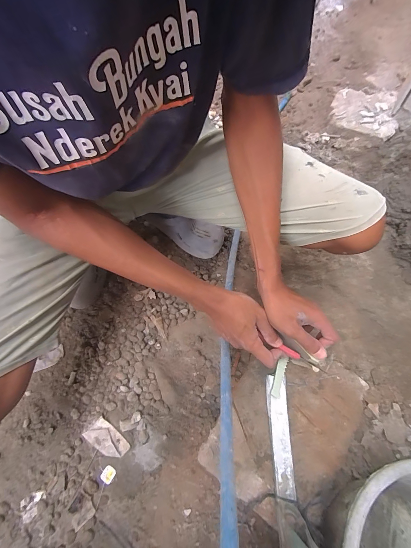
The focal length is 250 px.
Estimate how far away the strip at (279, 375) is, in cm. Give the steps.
Endpoints: (284, 357), (274, 398)
Actual size ≈ 7.3 cm
Size in pixels = √((284 − 274)² + (398 − 357)²) = 42 px
Distance = focal length × actual size ÷ size in pixels = 250 × 7.3 ÷ 42 = 43.5 cm
